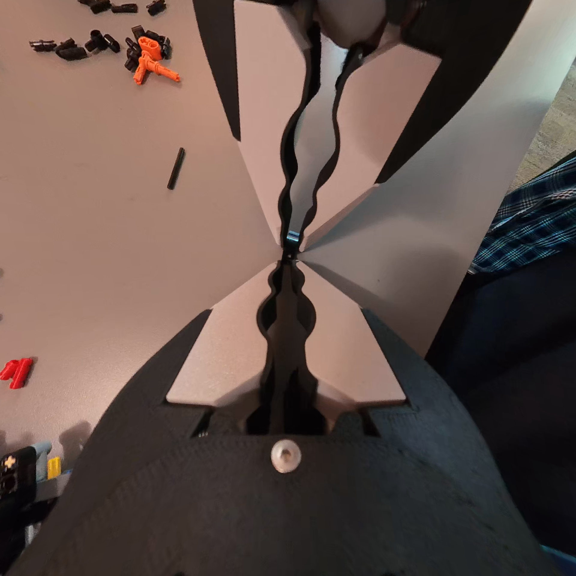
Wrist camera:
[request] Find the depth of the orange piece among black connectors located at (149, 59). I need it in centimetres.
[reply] Roughly 17.6 cm.
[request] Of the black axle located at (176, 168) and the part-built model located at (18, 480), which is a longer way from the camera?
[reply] The black axle is deeper.
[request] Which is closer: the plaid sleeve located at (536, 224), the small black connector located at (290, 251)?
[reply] The small black connector, it seems.
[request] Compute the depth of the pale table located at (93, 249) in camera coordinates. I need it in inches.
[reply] About 5.9 in.
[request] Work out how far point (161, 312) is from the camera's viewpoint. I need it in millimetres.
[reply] Roughly 144 mm.
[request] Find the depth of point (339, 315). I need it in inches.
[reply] Roughly 3.6 in.
